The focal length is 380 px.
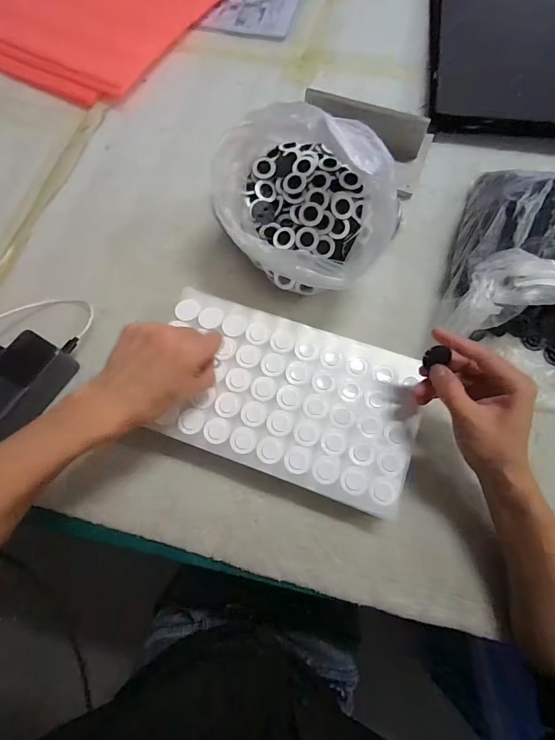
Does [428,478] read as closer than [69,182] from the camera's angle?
Yes

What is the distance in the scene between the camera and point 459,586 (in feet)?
1.215

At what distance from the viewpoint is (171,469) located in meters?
0.416

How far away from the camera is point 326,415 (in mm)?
391

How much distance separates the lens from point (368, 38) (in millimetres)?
639

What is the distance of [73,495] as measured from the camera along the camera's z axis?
1.311 ft

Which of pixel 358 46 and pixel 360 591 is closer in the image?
pixel 360 591

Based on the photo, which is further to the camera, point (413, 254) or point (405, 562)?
point (413, 254)

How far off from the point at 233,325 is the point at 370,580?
301 millimetres

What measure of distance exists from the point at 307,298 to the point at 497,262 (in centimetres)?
21.5

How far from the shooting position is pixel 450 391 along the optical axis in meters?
0.329

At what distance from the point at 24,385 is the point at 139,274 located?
0.632 ft

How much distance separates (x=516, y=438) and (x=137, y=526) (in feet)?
1.218

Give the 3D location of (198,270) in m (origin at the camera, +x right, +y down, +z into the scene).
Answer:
(-0.105, -0.131, 0.499)

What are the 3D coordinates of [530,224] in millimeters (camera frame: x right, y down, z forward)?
(281, -162, 419)

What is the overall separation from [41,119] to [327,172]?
1.569 ft

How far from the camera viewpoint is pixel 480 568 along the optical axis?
0.374m

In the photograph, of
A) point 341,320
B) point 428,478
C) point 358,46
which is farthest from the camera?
point 358,46

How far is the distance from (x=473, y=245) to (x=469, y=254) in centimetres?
1.1

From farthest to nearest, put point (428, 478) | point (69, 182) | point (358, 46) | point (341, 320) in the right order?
1. point (358, 46)
2. point (69, 182)
3. point (341, 320)
4. point (428, 478)

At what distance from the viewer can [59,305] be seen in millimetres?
469

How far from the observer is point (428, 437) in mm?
421

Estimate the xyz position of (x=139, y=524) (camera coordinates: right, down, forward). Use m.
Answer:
(-0.144, 0.161, 0.394)
